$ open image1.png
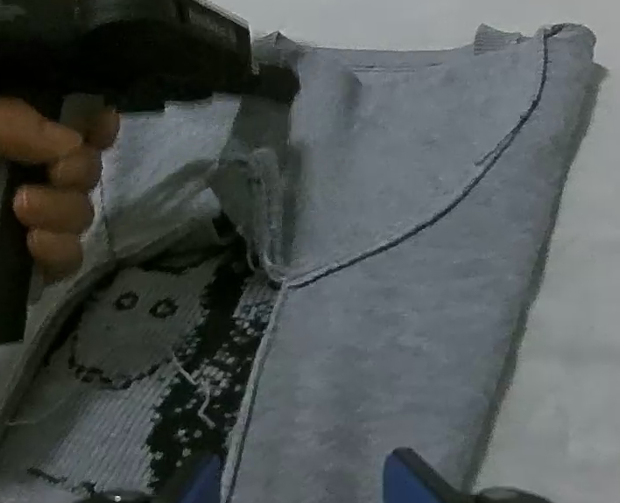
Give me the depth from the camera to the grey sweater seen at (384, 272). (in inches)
11 inches
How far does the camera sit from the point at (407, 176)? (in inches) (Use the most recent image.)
13 inches
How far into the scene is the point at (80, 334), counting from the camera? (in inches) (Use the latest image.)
12 inches
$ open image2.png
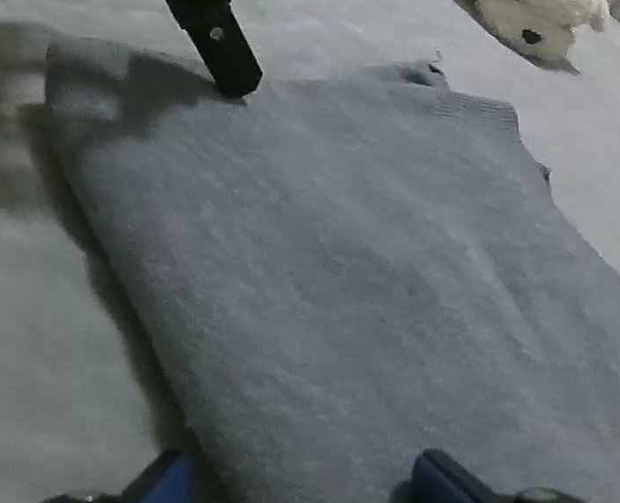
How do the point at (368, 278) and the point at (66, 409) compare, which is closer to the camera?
The point at (66, 409)
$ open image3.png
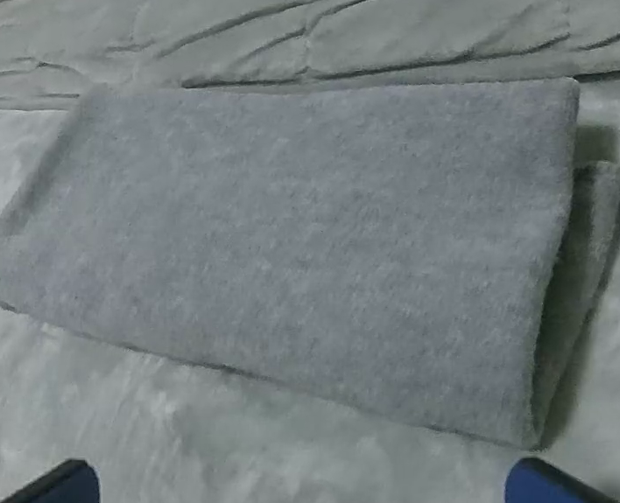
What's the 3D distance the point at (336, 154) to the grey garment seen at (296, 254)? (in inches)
2 inches
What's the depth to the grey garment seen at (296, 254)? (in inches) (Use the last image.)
9 inches
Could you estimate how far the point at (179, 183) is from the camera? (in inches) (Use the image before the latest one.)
8 inches
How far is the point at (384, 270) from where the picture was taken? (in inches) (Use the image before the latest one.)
9 inches
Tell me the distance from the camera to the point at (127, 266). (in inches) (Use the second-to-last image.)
7 inches
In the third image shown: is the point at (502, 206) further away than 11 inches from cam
No
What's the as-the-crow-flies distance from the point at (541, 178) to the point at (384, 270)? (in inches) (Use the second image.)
7 inches
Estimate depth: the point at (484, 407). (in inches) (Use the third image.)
7 inches
